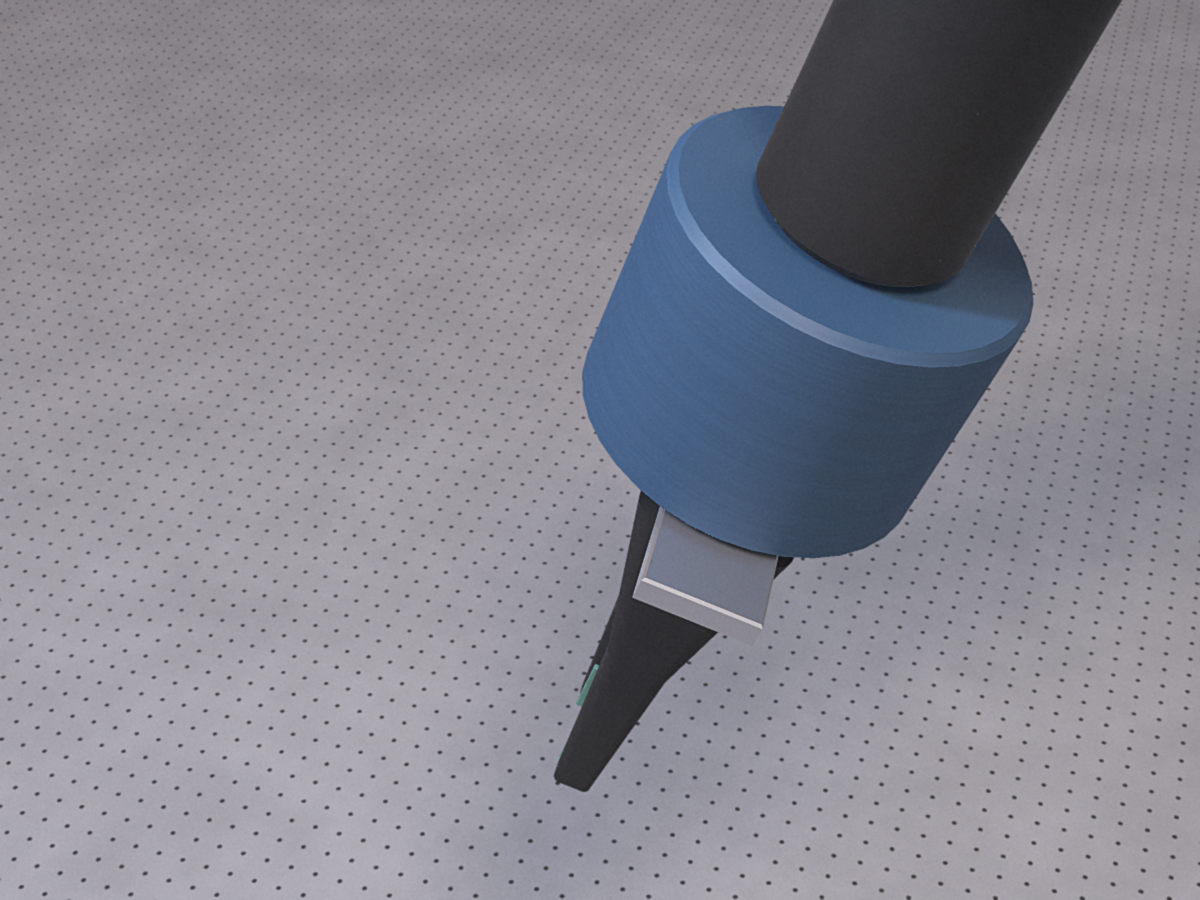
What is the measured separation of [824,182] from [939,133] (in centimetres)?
2.2

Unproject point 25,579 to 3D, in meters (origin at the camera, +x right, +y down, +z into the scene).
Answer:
(-0.344, 0.078, 1.003)

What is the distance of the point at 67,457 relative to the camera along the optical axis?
1.097 metres

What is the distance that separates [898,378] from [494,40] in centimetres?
139.6

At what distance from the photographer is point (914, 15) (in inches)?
10.07

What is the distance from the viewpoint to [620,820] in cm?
85.5

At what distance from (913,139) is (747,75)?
52.05 inches

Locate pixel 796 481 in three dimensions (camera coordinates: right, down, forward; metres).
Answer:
(0.035, 0.006, 0.298)

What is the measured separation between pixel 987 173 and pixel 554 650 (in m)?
0.705

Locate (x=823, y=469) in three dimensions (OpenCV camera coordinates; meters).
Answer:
(0.040, 0.003, 0.296)

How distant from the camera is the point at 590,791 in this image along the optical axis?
0.871m

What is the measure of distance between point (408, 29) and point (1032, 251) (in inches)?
26.52

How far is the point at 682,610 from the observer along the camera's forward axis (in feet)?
0.994

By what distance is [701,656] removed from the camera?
3.114 ft

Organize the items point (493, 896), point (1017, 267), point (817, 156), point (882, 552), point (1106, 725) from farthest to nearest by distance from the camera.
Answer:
point (882, 552)
point (1106, 725)
point (493, 896)
point (1017, 267)
point (817, 156)

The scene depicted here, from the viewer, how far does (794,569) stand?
1.007m

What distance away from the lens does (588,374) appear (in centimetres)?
32.5

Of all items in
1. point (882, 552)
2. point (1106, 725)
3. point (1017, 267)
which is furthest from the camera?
point (882, 552)

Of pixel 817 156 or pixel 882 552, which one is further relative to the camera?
pixel 882 552

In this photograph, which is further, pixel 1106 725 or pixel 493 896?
pixel 1106 725

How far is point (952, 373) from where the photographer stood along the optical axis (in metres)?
0.285

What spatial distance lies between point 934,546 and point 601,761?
668mm
